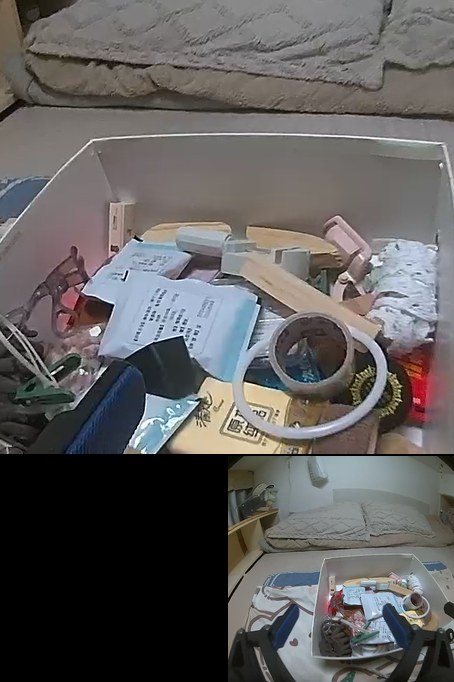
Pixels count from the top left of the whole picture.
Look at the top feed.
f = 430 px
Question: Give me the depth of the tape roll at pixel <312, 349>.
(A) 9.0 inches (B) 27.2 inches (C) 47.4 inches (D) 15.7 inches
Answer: A

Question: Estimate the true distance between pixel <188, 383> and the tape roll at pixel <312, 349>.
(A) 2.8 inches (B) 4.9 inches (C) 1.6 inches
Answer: A

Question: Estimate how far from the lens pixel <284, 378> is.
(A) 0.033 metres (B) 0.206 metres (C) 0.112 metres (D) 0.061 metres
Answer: B

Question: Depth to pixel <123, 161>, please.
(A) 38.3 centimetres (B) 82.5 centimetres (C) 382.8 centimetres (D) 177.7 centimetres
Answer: A

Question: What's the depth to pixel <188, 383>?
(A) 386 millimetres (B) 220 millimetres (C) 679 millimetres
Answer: B

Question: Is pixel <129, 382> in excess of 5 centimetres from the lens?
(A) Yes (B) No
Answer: A

